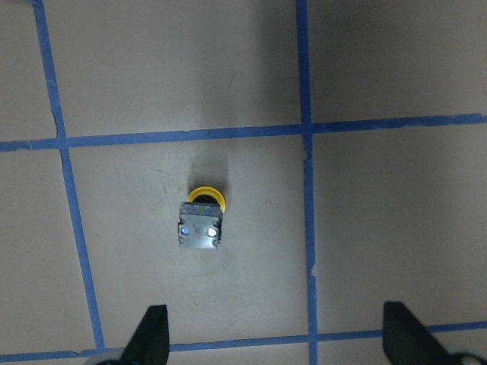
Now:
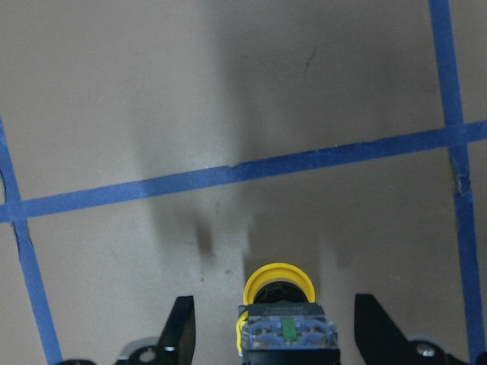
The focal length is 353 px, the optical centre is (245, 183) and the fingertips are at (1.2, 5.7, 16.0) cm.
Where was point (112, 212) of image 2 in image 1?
[117, 149]
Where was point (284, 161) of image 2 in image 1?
[214, 132]
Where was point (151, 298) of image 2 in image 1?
[136, 199]
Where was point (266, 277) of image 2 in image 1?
[201, 194]
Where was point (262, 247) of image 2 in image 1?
[199, 177]
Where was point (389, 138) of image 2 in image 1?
[272, 126]
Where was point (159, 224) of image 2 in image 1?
[143, 159]
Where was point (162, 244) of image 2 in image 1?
[144, 170]
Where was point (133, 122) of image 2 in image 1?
[133, 101]
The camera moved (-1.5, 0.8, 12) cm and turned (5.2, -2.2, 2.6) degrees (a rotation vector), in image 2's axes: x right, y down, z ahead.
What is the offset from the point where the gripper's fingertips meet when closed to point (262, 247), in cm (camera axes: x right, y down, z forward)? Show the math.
Match in image 1: (199, 177)
Lens distortion: too large to triangulate
Depth: about 19.6 cm
Right of the camera = (x - centre x) * depth / focal length = (262 - 245) * 19.6 / 353 = 0.9 cm
Down from the camera = (y - centre y) * depth / focal length = (247 - 183) * 19.6 / 353 = 3.6 cm
From the fingertips = (right, down, depth) - fingertips = (0.9, 3.6, 19.6) - (1.2, 5.7, 16.0) = (-0.3, -2.1, 3.6) cm
Between the fingers? no
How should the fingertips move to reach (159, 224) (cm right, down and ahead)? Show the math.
Match in image 1: (143, 159)
Lens distortion: too large to triangulate
Depth: about 19.4 cm
Right of the camera = (x - centre x) * depth / focal length = (159 - 245) * 19.4 / 353 = -4.7 cm
Down from the camera = (y - centre y) * depth / focal length = (224 - 183) * 19.4 / 353 = 2.3 cm
From the fingertips = (right, down, depth) - fingertips = (-4.7, 2.3, 19.4) - (1.2, 5.7, 16.0) = (-5.9, -3.4, 3.4) cm
Between the fingers? no
